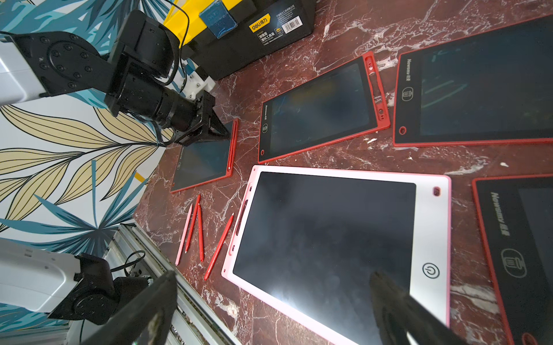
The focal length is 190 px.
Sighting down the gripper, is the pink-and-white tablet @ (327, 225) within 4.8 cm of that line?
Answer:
no
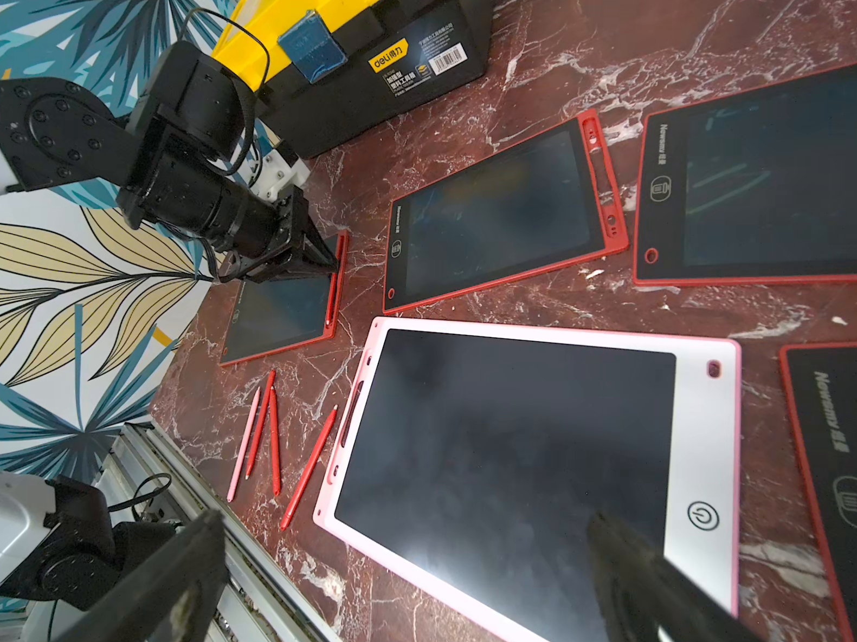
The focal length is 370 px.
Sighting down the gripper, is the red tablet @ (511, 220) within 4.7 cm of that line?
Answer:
no
